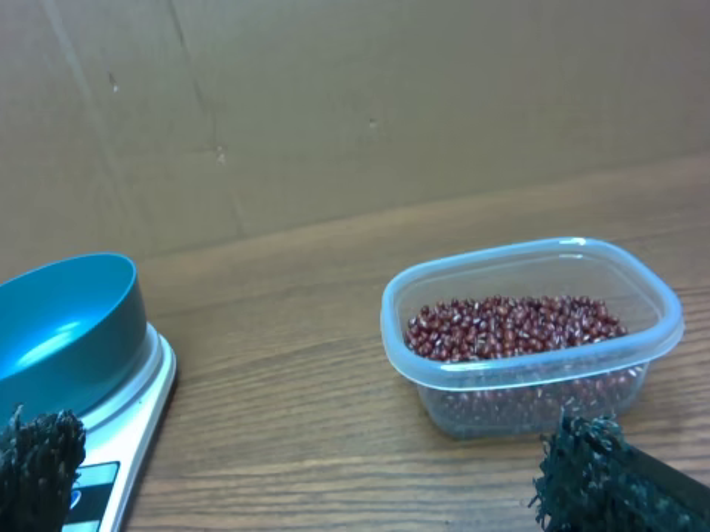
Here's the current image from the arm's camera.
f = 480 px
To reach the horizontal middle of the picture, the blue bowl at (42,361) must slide right.
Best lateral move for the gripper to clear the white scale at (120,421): right.
